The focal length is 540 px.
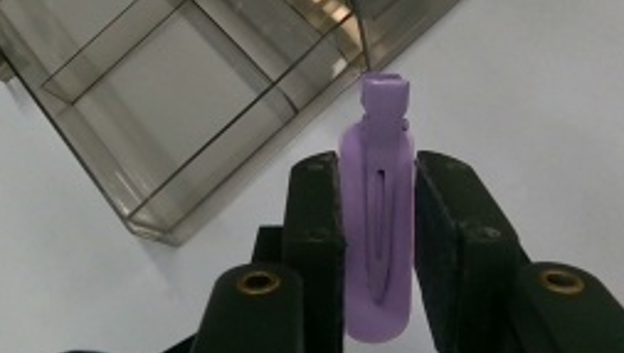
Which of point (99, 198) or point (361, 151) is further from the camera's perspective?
point (99, 198)

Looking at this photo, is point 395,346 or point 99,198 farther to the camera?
point 99,198

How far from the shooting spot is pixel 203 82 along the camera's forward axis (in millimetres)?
209

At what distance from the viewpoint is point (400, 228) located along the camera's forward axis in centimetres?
10.0

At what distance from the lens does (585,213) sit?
0.170 meters

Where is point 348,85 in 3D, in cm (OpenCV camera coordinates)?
(1.4, -3.4, 19.7)

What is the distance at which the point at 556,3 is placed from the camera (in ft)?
0.628

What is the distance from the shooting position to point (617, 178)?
6.74 inches

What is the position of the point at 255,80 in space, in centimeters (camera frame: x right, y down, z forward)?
(-2.1, -3.7, 20.5)

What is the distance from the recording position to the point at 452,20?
0.198 m

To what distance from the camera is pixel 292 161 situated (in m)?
0.194

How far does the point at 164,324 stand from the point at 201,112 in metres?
0.078

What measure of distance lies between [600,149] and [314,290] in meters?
0.139

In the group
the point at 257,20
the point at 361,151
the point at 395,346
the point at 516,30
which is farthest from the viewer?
the point at 257,20

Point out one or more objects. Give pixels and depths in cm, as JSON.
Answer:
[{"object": "purple hair clip", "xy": [378, 213], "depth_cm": 9.9}]

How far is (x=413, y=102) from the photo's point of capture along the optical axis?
19.2cm

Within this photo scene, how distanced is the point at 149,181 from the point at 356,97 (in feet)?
0.272

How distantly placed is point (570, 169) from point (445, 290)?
11.5 cm
